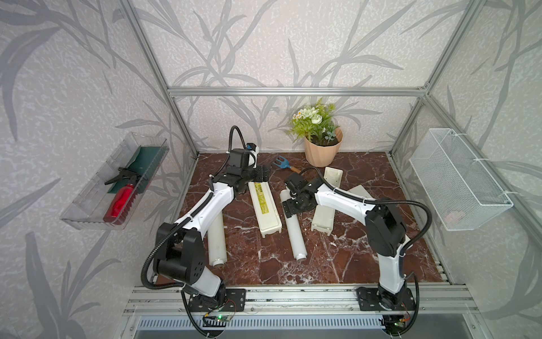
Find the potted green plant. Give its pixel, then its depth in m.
(315, 124), 0.933 m
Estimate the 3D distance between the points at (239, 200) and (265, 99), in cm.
51.4
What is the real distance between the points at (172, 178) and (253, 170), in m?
0.513
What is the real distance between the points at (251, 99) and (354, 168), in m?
0.661
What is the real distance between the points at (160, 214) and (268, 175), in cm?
55.5
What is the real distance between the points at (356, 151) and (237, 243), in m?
0.843
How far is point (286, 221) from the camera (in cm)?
91.6
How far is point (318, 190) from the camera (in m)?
0.642
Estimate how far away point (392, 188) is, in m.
1.068
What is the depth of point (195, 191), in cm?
106.3
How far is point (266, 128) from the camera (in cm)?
115.4
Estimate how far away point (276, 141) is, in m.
1.220
